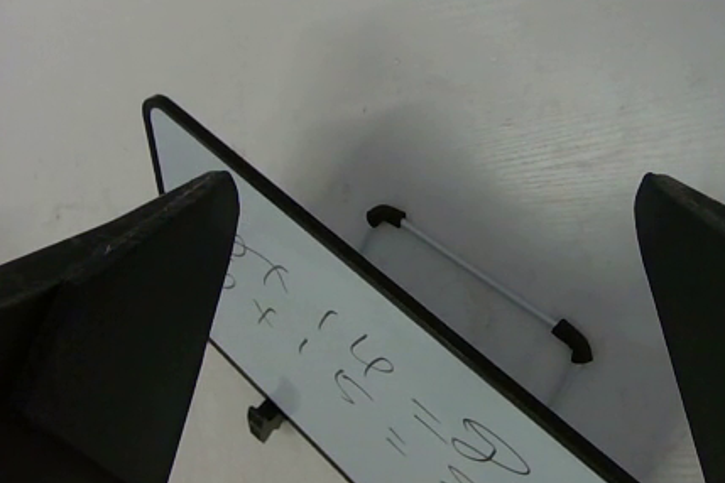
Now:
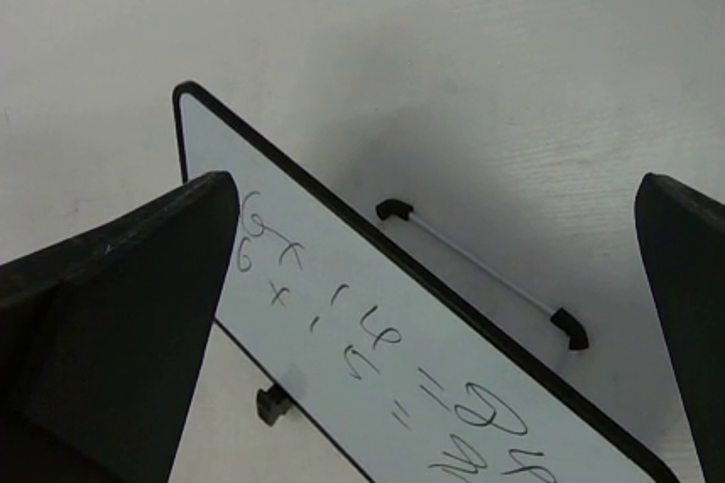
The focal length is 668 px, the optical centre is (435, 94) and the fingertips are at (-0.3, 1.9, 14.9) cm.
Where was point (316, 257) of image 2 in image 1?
[301, 281]
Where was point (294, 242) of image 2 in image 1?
[277, 264]
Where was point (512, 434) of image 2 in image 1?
[514, 473]
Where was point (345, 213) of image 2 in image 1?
[327, 239]
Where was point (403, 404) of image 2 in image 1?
[398, 432]
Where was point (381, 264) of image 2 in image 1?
[367, 293]
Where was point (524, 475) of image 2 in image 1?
out of view
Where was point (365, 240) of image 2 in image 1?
[350, 268]
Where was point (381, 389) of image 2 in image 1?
[374, 415]
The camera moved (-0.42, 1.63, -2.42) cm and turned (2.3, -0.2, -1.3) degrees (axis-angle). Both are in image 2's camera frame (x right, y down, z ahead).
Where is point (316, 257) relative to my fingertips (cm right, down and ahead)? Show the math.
In image 1: (301, 281)
Lens distortion: small
With the camera's turn undone = (301, 281) rotated by (-2.3, 0.2, 1.3) degrees = (297, 307)
Shift in y = 307 - 257 = 50 px
Pixels from centre = 307 - 94 = 213 px
Depth = (focal length * move down - pixels from centre * move ahead) / shift = (668 * 1.63 - 213 * (-2.42)) / 50 = (1088.84 - (-515.46)) / 50 = 1604.3 / 50 = 32.1 cm
Right of the camera = (x - centre x) * depth / focal length = (316 - 435) * 32.1 / 668 = -5.7 cm
Down from the camera = (y - centre y) * depth / focal length = (257 - 94) * 32.1 / 668 = 7.8 cm
Offset = (right, down, depth) - fingertips = (-5.7, 7.8, 32.1) - (-0.3, 1.9, 14.9) = (-5.4, 5.9, 17.2) cm
Would closing now pinch that exact spot? no
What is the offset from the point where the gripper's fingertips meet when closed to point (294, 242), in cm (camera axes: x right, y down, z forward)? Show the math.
In image 1: (277, 264)
Lens distortion: small
With the camera's turn undone = (277, 264) rotated by (-2.3, 0.2, 1.3) degrees = (274, 289)
Shift in y = 289 - 242 = 47 px
Pixels from centre = 289 - 94 = 195 px
Depth = (focal length * move down - pixels from centre * move ahead) / shift = (668 * 1.63 - 195 * (-2.42)) / 47 = (1088.84 - (-471.9)) / 47 = 1560.74 / 47 = 33.2 cm
Right of the camera = (x - centre x) * depth / focal length = (294 - 435) * 33.2 / 668 = -7.0 cm
Down from the camera = (y - centre y) * depth / focal length = (242 - 94) * 33.2 / 668 = 7.4 cm
Offset = (right, down, depth) - fingertips = (-7.0, 7.4, 33.2) - (-0.3, 1.9, 14.9) = (-6.7, 5.5, 18.3) cm
Would closing now pinch that exact spot? no
